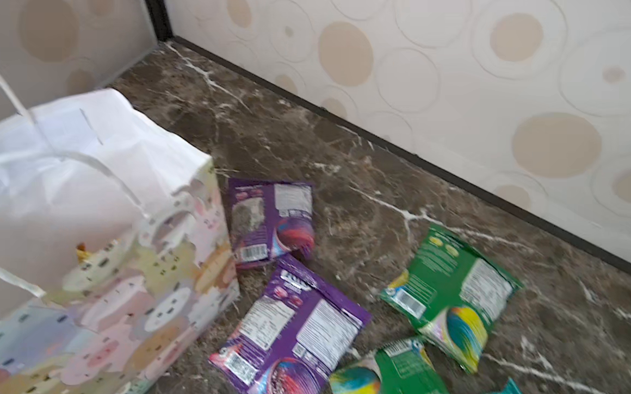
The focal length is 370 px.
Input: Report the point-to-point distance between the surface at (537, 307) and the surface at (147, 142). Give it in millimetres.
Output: 519
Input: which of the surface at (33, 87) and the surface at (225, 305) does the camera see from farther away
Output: surface at (33, 87)
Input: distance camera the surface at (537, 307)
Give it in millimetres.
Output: 510
